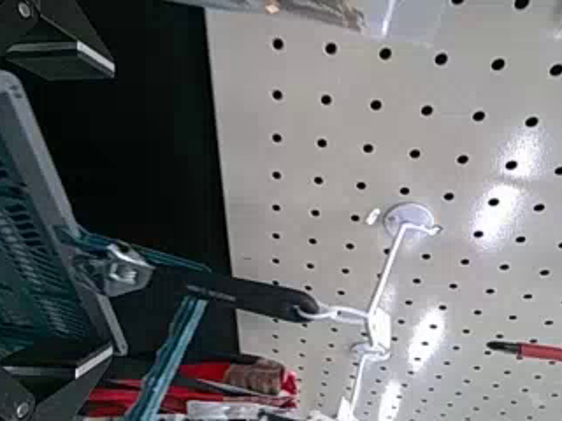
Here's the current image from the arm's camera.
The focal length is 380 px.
<question>By what amount is the surface at <462, 330> deeper than the wrench at <227, 293> (inches)? Format: JSON</question>
<answer>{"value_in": 4.8}</answer>
<question>How far away does the surface at <136, 28> sit from the point where this was shot (inches)? Format: JSON</question>
<answer>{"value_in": 9.6}</answer>
<question>camera to the surface at <151, 241> distance pls
Give it in inches. Format: JSON</question>
<answer>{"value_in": 14.3}</answer>
<question>checking depth order, the surface at <239, 146> or the surface at <162, 174> nearer the camera? Format: JSON</question>
<answer>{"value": "surface at <239, 146>"}</answer>
<question>How far is the surface at <448, 221> from where the picture was taken (inches)? Format: JSON</question>
<answer>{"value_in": 10.3}</answer>
